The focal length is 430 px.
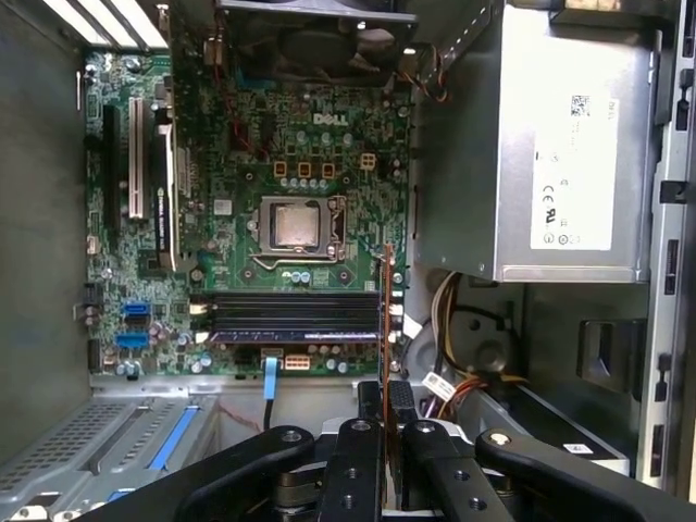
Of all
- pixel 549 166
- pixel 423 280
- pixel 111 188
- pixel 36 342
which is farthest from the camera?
pixel 423 280

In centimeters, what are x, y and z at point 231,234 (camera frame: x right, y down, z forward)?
(-9.1, -2.4, 33.1)

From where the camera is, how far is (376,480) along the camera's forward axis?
0.087 metres

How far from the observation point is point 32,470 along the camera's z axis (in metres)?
0.231

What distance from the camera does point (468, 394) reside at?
0.331 meters

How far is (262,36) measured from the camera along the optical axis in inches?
8.48

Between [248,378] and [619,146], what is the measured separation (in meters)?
0.299

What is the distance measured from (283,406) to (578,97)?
0.305 metres

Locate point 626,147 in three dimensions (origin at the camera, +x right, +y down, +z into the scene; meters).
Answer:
(0.137, -0.058, 0.210)

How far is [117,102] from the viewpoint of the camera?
315 millimetres

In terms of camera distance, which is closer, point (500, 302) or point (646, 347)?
point (646, 347)

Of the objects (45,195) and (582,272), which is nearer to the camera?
(582,272)

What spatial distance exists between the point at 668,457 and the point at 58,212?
38.8 centimetres

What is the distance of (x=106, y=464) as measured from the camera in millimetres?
238

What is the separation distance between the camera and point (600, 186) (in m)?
0.210

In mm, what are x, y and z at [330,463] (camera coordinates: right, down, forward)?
(-4, 44, 94)

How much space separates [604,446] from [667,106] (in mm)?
179

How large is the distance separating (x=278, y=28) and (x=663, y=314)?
9.21 inches

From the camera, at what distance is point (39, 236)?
0.270 m

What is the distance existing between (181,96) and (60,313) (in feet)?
0.553

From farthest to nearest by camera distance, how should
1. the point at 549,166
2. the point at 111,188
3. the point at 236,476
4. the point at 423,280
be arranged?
the point at 423,280 > the point at 111,188 > the point at 549,166 > the point at 236,476

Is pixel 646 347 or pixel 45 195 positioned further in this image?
pixel 45 195

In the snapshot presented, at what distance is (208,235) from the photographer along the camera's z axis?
32.6 cm
